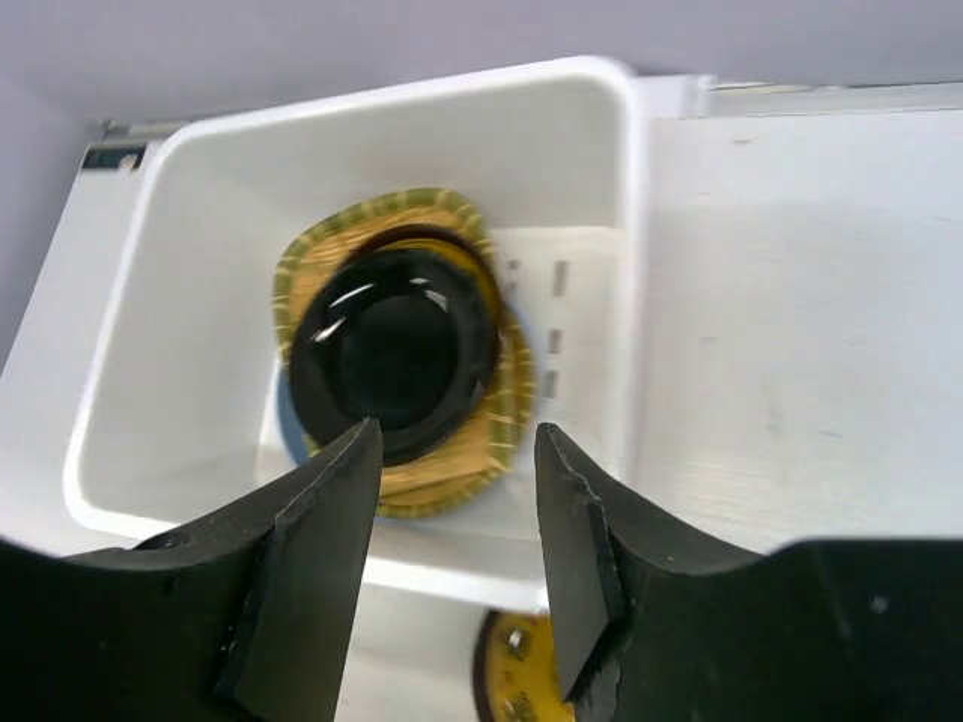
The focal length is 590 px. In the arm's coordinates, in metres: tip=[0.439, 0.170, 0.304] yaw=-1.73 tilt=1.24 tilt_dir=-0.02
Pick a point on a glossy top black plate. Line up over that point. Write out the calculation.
Glossy top black plate: pixel (396, 354)
Where the gripper would land: (625, 520)
Gap right in the image ≈ -0.125 m
Gap up in the image ≈ 0.100 m
Image right, in the arm's axes = (cos(yaw), sin(yaw)) = (cos(-1.73), sin(-1.73)) = (-0.159, -0.987)
Image up, in the arm's axes = (-sin(yaw), cos(yaw)) = (0.987, -0.159)
Move = gap right · image right + gap up · image up = -0.125 · (-0.159, -0.987) + 0.100 · (0.987, -0.159) = (0.119, 0.107) m
Target = tip + move = (0.439, 0.170) + (0.119, 0.107) = (0.558, 0.277) m
Length of the move = √(0.119² + 0.107²) = 0.160 m
Lined up already (within 0.02 m)? 0.160 ≥ 0.02, so no
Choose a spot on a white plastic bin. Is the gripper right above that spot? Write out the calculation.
White plastic bin: pixel (632, 226)
Where the gripper would land: (625, 520)
Gap right in the image ≈ 0.038 m
Gap up in the image ≈ 0.119 m
Image right, in the arm's axes = (cos(yaw), sin(yaw)) = (cos(-1.73), sin(-1.73)) = (-0.159, -0.987)
Image up, in the arm's axes = (-sin(yaw), cos(yaw)) = (0.987, -0.159)
Move = gap right · image right + gap up · image up = 0.038 · (-0.159, -0.987) + 0.119 · (0.987, -0.159) = (0.111, -0.056) m
Target = tip + move = (0.439, 0.170) + (0.111, -0.056) = (0.550, 0.114) m
Length of the move = √(0.111² + (-0.056)²) = 0.124 m
Lined up (within 0.02 m)? 0.124 ≥ 0.02, so no
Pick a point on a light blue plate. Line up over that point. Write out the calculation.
Light blue plate: pixel (285, 430)
Where the gripper would land: (625, 520)
Gap right in the image ≈ -0.236 m
Gap up in the image ≈ 0.063 m
Image right, in the arm's axes = (cos(yaw), sin(yaw)) = (cos(-1.73), sin(-1.73)) = (-0.159, -0.987)
Image up, in the arm's axes = (-sin(yaw), cos(yaw)) = (0.987, -0.159)
Move = gap right · image right + gap up · image up = -0.236 · (-0.159, -0.987) + 0.063 · (0.987, -0.159) = (0.100, 0.223) m
Target = tip + move = (0.439, 0.170) + (0.100, 0.223) = (0.539, 0.393) m
Length of the move = √(0.100² + 0.223²) = 0.244 m
Lined up already (within 0.02 m)? 0.244 ≥ 0.02, so no
